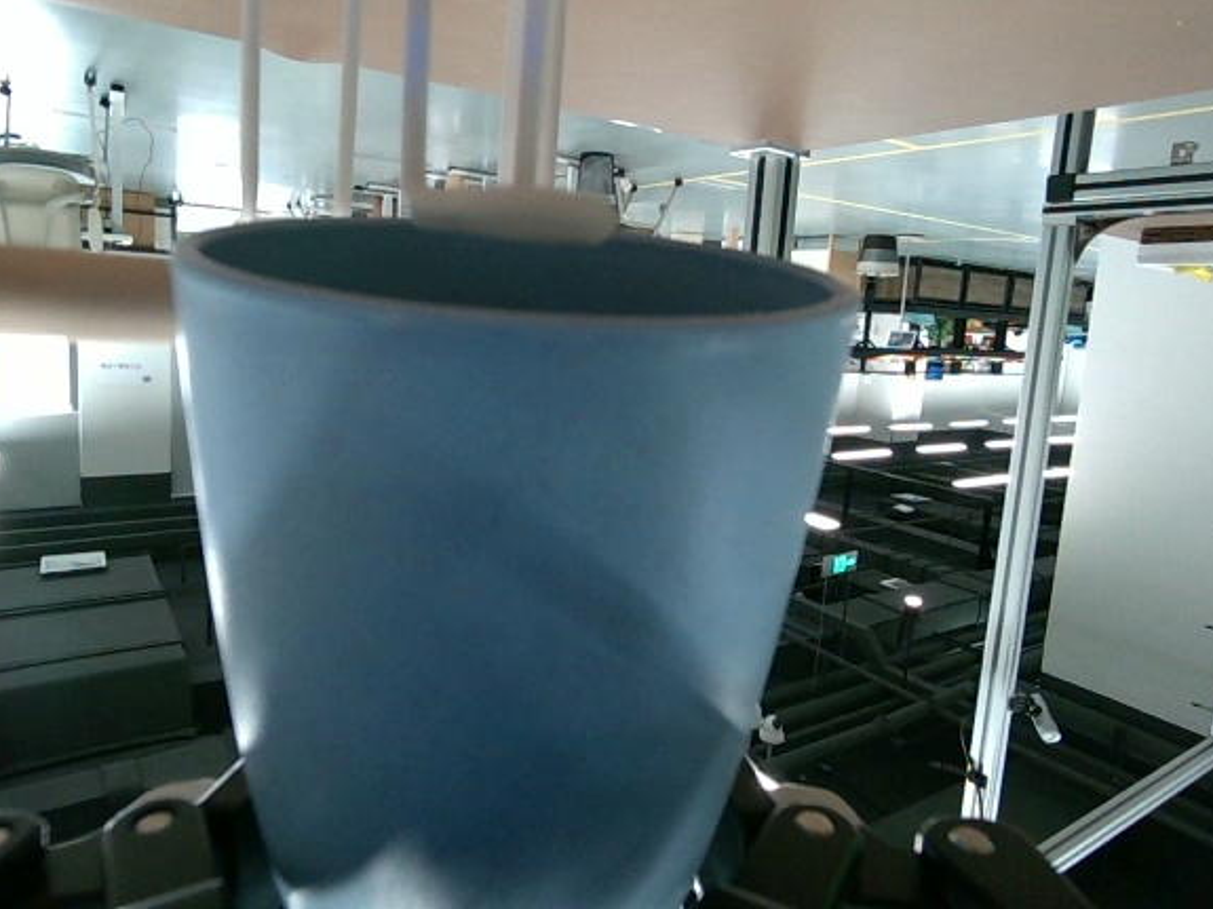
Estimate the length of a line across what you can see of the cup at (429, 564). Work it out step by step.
Real size ~ 7.1 cm
Edges: (207, 564), (796, 564)
Size in the image = 796 - 207 = 589 px
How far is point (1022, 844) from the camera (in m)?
0.100
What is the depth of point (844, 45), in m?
0.511
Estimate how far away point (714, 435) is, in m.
0.081
